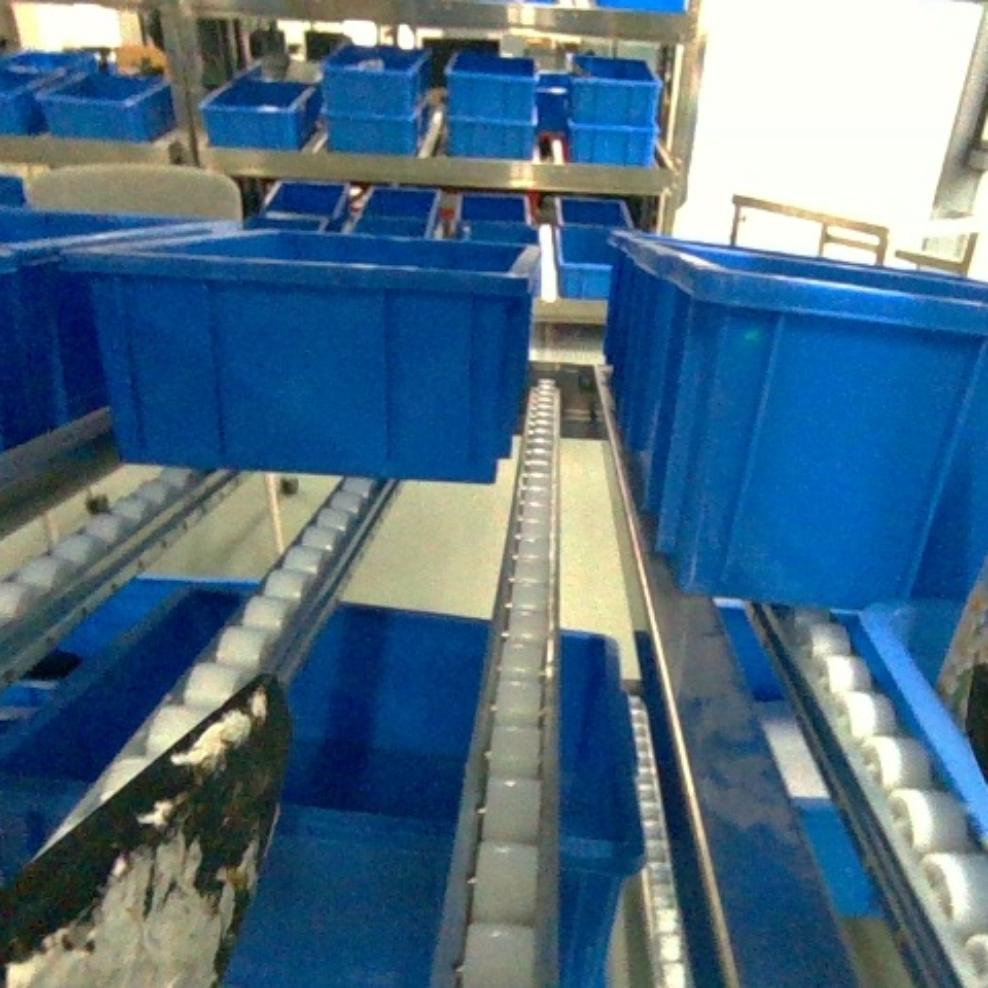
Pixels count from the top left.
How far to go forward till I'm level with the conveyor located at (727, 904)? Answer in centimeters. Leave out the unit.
8
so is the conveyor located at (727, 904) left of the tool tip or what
no
